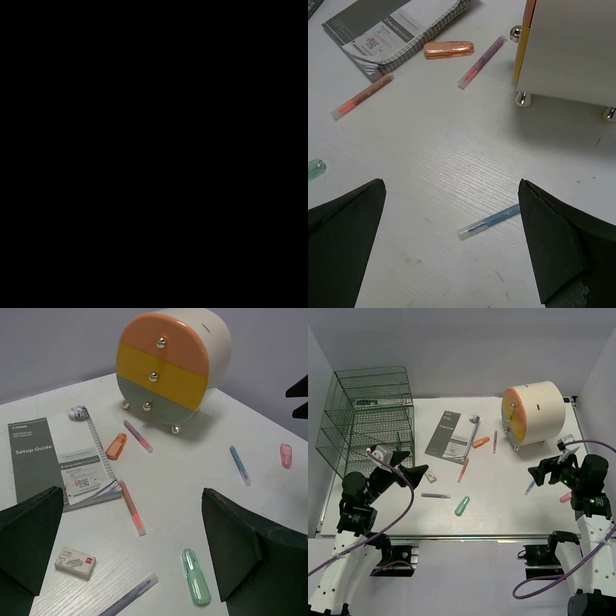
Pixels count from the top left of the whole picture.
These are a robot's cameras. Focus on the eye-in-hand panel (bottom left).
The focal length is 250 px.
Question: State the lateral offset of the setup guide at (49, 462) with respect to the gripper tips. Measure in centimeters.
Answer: 18.0 left

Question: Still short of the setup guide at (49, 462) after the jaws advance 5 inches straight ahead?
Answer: Yes

